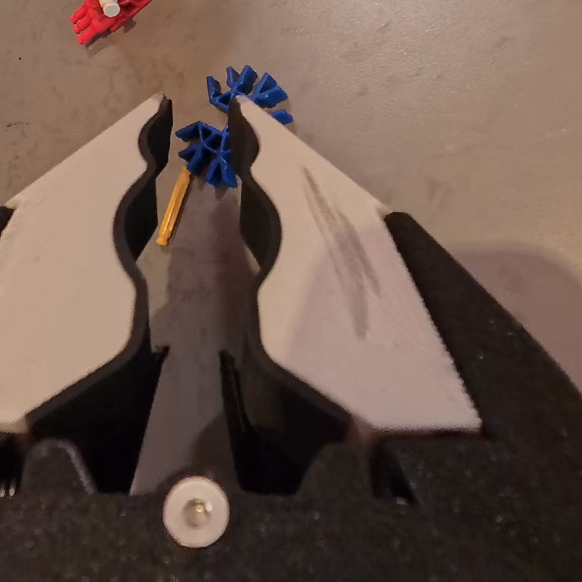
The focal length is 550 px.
1. Which object has the greater depth, point <194, 423> or point <69, 563>? Answer in a sentence.
Comparing point <194, 423> with point <69, 563>, the object at greater depth is point <194, 423>.
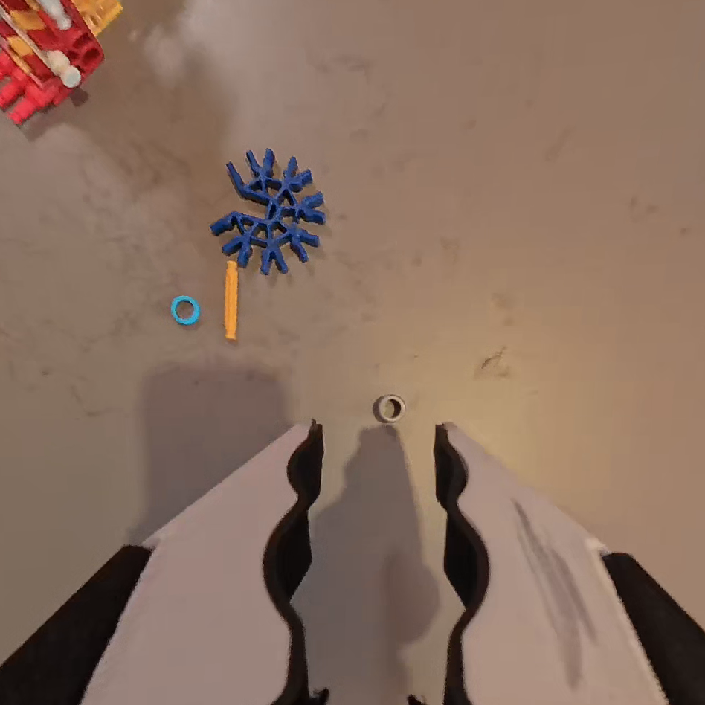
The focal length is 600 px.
2. Which object has the greater depth, point <251, 677> or point <157, 223>? Answer in a sentence.
Comparing point <251, 677> with point <157, 223>, the object at greater depth is point <157, 223>.
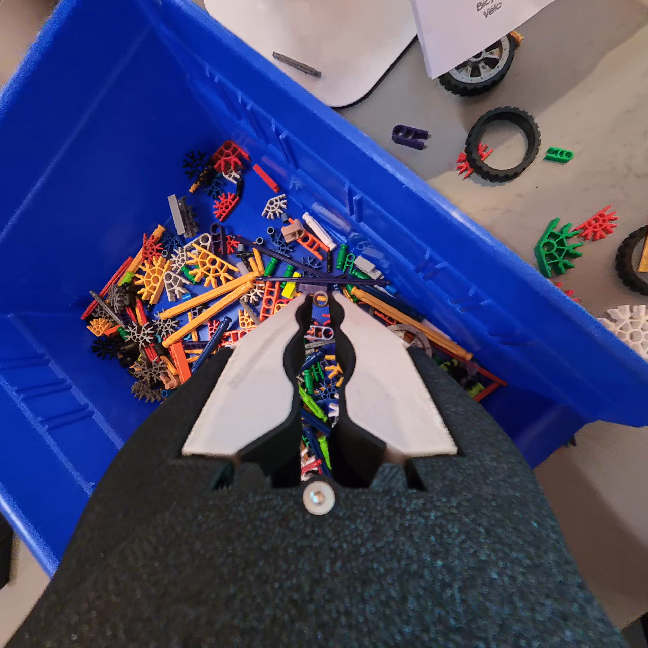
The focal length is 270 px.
3. Which object has the greater depth, point <454, 280> or point <465, 377>? Answer in a sentence.
Comparing point <454, 280> with point <465, 377>, the object at greater depth is point <465, 377>.
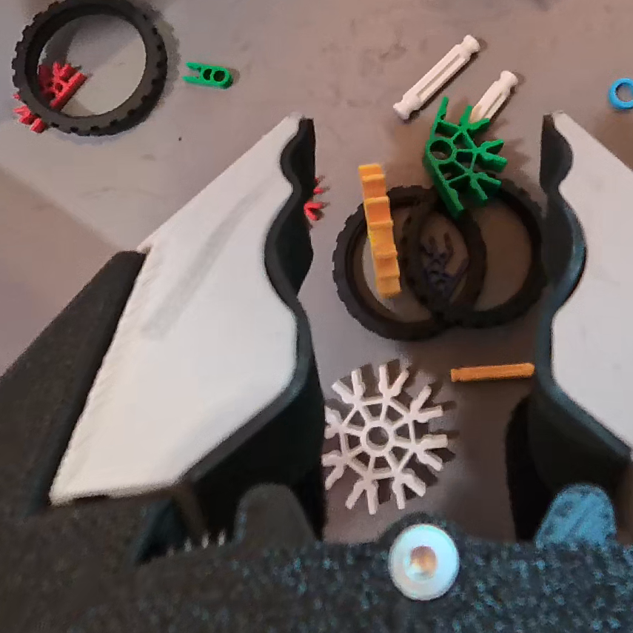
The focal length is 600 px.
4. Which object has the greater depth, point <210, 228> or point <10, 87>? Answer in a sentence.
Comparing point <210, 228> with point <10, 87>, the object at greater depth is point <10, 87>.
